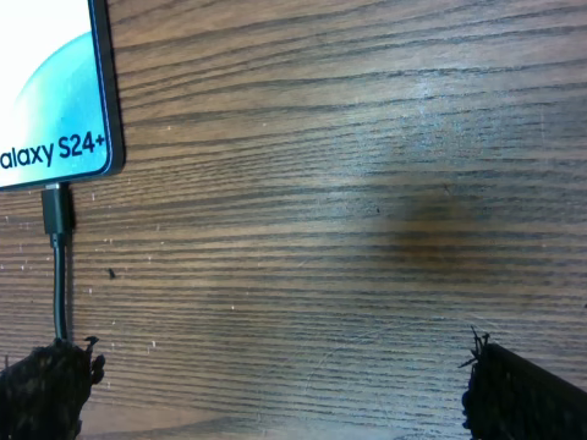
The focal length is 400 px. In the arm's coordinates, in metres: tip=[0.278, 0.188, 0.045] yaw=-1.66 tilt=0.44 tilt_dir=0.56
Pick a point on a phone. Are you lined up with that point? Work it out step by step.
Phone: at (38, 84)
Going straight down, the gripper lands at: (325, 299)
Offset right in the picture ≈ -0.124 m
Offset up in the picture ≈ 0.086 m
Picture right, in the arm's axes = (cos(yaw), sin(yaw)) = (cos(-1.66), sin(-1.66)) = (-0.089, -0.996)
Picture up, in the arm's axes = (-sin(yaw), cos(yaw)) = (0.996, -0.089)
Move = offset right * picture right + offset up * picture up = -0.124 * (-0.089, -0.996) + 0.086 * (0.996, -0.089) = (0.097, 0.116) m
Target = tip + move = (0.278, 0.188) + (0.097, 0.116) = (0.375, 0.304) m
Distance to move = sqrt(0.097^2 + 0.116^2) = 0.151 m
Lined up (within 0.02 m)? 0.151 >= 0.02, so no
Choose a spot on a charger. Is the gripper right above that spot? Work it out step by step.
Charger: at (58, 210)
Going straight down, the gripper lands at: (325, 299)
Offset right in the picture ≈ -0.118 m
Offset up in the picture ≈ 0.032 m
Picture right, in the arm's axes = (cos(yaw), sin(yaw)) = (cos(-1.66), sin(-1.66)) = (-0.089, -0.996)
Picture up, in the arm's axes = (-sin(yaw), cos(yaw)) = (0.996, -0.089)
Move = offset right * picture right + offset up * picture up = -0.118 * (-0.089, -0.996) + 0.032 * (0.996, -0.089) = (0.042, 0.115) m
Target = tip + move = (0.278, 0.188) + (0.042, 0.115) = (0.320, 0.303) m
Distance to move = sqrt(0.042^2 + 0.115^2) = 0.122 m
Lined up (within 0.02 m)? 0.122 >= 0.02, so no
